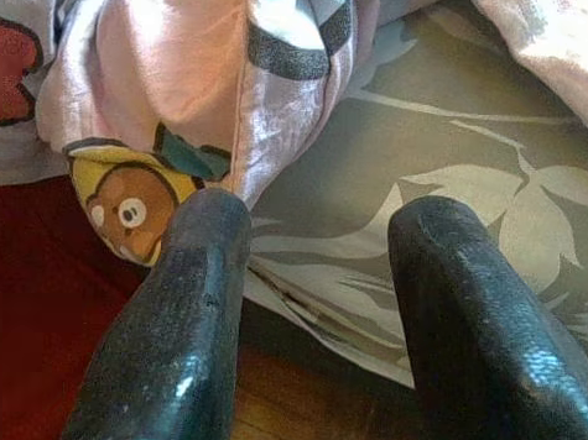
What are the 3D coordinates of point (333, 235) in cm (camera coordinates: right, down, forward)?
(1.8, 0.7, 23.5)

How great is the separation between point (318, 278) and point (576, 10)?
16.9 cm

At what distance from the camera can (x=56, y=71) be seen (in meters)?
0.219

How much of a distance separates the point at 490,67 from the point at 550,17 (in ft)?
0.114

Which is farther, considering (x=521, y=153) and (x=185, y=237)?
(x=521, y=153)

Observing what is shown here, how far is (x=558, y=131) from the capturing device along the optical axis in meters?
0.195

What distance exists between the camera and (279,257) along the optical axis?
0.271 meters

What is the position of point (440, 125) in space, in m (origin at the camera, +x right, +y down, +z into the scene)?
(0.060, -0.039, 0.205)

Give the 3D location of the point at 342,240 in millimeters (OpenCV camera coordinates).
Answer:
(22, 9, 235)

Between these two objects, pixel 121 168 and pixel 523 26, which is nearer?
pixel 523 26

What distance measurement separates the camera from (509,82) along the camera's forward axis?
0.202 m

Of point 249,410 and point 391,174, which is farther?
point 249,410

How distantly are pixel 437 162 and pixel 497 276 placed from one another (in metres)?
0.143

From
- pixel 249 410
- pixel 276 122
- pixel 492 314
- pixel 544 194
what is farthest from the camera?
pixel 249 410

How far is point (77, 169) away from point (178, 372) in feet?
0.616

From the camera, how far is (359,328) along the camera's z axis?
11.82 inches

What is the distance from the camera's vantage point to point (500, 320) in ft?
0.207

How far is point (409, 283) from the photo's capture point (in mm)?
93

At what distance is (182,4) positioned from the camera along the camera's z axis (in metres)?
0.209

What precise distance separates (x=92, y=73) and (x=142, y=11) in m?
0.037

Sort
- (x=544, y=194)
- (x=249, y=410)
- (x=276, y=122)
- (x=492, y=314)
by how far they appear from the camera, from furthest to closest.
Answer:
(x=249, y=410) > (x=544, y=194) > (x=276, y=122) > (x=492, y=314)

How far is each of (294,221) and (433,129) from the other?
0.253ft

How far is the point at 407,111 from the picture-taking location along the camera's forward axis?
20.8 cm
